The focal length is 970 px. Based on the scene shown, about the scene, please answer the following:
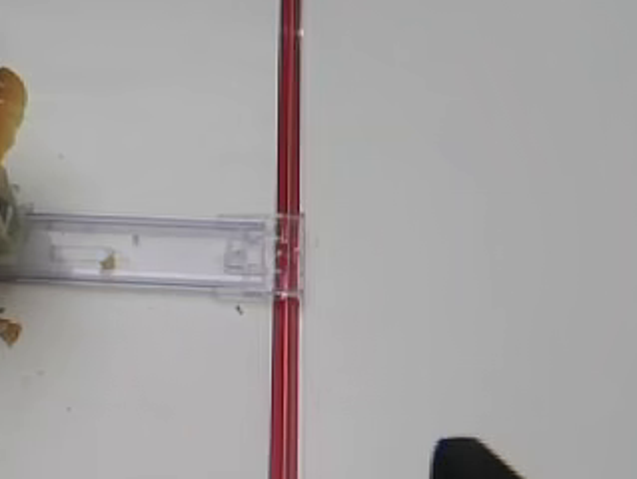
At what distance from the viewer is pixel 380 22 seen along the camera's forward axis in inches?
19.17

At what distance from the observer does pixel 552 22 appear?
0.495 m

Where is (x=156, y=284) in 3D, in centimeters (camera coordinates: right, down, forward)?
(-6.5, 1.8, 38.9)

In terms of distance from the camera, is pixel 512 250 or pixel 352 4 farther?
pixel 352 4

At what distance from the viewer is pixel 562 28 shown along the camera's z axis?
1.616 feet

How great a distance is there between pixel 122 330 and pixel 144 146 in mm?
94

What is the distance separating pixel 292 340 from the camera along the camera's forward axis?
38.1cm

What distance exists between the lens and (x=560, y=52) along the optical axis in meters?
0.483

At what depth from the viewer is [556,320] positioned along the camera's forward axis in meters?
0.398

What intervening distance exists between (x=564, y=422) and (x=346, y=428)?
3.16 inches

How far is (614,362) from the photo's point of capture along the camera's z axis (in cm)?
39.0

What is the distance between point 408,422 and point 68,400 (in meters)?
0.127

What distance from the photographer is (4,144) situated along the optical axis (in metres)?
0.330

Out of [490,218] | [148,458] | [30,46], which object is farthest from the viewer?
[30,46]

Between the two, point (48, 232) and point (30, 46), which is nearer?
point (48, 232)

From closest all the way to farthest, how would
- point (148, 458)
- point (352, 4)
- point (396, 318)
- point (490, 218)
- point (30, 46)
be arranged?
point (148, 458), point (396, 318), point (490, 218), point (30, 46), point (352, 4)

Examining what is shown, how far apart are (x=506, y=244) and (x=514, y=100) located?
0.269 feet

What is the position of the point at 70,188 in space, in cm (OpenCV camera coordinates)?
(-10.7, -2.2, 41.3)

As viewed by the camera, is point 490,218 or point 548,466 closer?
point 548,466

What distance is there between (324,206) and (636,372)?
5.42 inches

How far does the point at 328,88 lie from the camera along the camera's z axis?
459 millimetres

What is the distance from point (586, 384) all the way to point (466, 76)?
0.527 ft

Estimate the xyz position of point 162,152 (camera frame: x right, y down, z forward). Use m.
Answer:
(-0.069, -0.039, 0.429)
